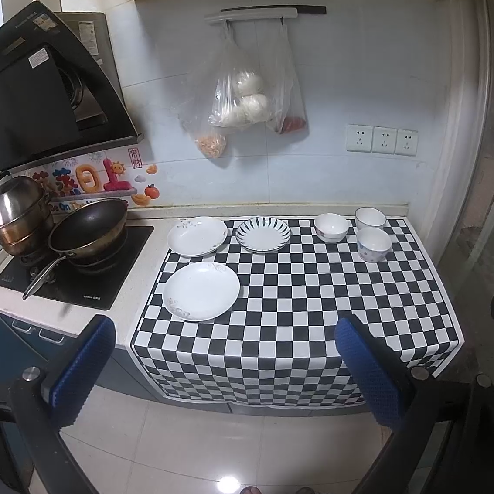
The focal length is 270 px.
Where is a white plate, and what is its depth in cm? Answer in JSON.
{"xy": [201, 291], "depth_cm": 72.4}
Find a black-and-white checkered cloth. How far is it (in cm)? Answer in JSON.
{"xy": [269, 352], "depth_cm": 55.1}
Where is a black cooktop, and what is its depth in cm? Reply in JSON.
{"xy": [70, 287], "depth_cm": 78.6}
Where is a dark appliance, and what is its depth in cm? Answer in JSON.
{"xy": [32, 96], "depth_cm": 54.7}
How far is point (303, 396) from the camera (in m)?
0.676
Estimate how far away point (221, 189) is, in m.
0.946
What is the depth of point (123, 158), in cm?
92.7
